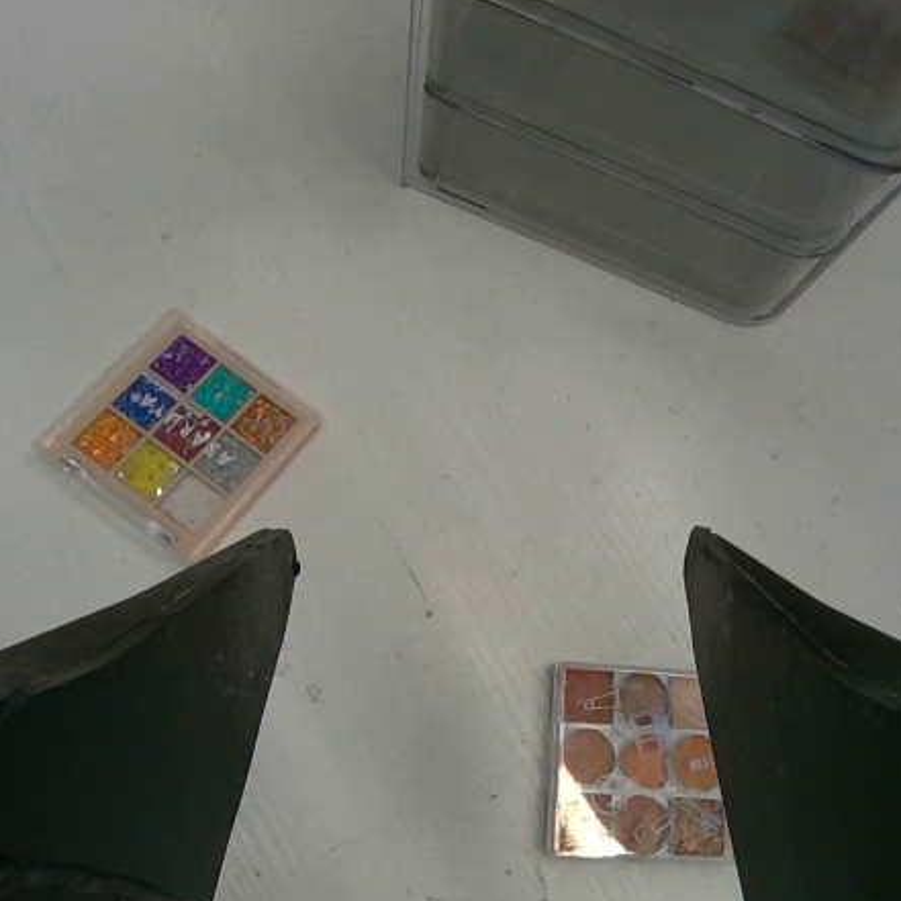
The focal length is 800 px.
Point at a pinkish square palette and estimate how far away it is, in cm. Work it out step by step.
Position in the image: (636, 787)
Edge pixels: (638, 856), (641, 668)
Apparent size = sqrt((641 - 638)**2 + (856 - 668)**2) = 188 px
True size ~ 6.4 cm
Distance from the camera = focal length * true size / apparent size = 800 * 6.4 / 188 = 27.2 cm
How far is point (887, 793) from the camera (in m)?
0.070
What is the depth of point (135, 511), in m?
0.282
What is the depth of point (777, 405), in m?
0.346
